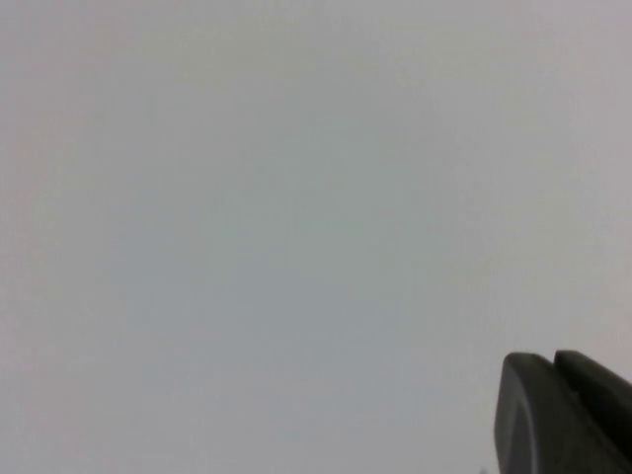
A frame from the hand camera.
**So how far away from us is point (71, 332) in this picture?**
37.8 cm

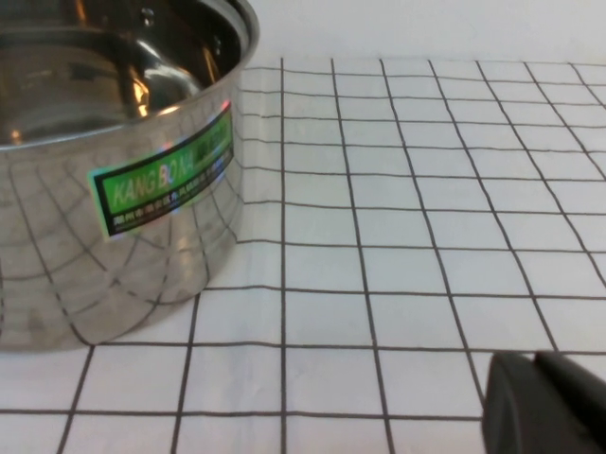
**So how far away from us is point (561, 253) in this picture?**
37.1 cm

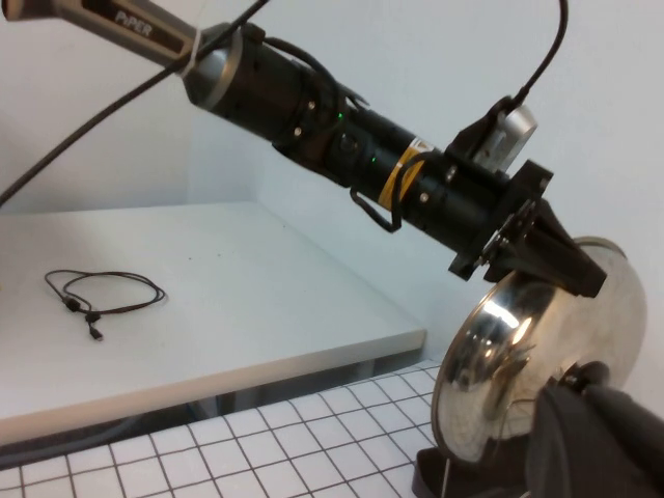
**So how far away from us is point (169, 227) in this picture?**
114.9 cm

